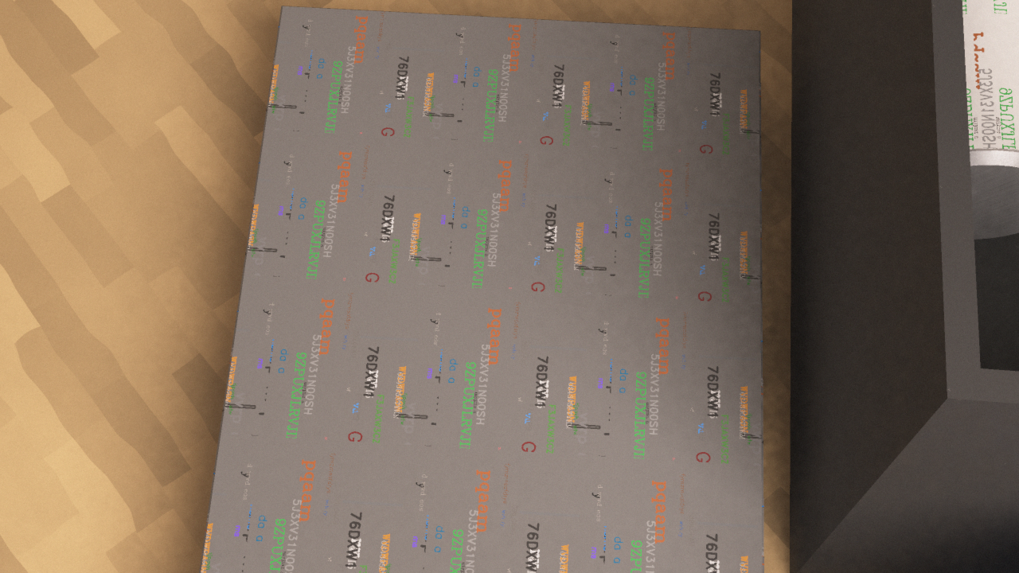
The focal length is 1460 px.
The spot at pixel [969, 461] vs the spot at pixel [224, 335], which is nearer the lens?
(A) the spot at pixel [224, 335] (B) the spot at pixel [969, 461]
(B)
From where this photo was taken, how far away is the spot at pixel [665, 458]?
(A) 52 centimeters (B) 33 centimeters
(A)
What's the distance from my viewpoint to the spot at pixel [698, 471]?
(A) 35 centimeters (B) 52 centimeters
(B)
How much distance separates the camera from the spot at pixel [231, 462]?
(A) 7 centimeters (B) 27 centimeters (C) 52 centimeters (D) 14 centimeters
(C)
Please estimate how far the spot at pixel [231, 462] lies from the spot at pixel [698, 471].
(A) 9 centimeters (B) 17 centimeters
(B)
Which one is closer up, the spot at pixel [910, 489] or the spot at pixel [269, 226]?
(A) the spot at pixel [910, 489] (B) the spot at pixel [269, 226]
(A)
